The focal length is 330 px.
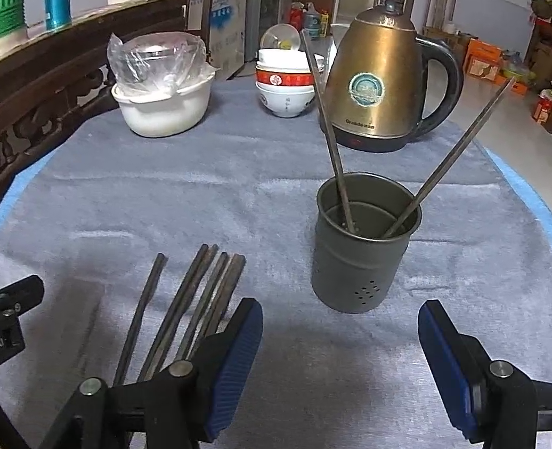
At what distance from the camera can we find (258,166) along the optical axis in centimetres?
43.6

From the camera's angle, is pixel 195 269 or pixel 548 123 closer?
pixel 195 269

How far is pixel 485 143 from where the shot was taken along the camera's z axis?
5.915 feet

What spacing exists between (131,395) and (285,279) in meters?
0.235

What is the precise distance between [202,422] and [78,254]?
0.327 metres

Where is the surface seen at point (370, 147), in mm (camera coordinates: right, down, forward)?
(138, -116, 466)

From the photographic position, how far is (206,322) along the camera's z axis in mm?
267

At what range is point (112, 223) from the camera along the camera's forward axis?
35.4 centimetres

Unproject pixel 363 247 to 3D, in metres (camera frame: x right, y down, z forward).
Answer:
(0.059, 0.016, 0.214)

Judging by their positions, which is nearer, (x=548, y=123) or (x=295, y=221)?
(x=295, y=221)

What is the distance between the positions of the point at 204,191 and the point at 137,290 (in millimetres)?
154

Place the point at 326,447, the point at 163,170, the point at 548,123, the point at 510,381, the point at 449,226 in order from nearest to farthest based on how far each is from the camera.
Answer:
the point at 510,381
the point at 326,447
the point at 449,226
the point at 163,170
the point at 548,123

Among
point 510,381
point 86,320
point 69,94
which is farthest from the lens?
point 69,94

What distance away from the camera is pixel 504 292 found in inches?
10.96

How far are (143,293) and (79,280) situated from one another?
8.2 centimetres

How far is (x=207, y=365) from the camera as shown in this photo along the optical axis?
0.082 metres

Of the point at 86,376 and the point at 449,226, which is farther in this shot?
the point at 449,226

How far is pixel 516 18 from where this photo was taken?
2.826 m

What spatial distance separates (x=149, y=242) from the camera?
1.098ft

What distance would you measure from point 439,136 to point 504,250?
0.929 feet

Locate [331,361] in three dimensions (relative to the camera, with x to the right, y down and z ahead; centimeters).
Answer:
(4.0, 10.9, 24.2)

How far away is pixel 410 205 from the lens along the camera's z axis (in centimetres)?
23.1

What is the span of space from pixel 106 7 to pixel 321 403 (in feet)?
3.200
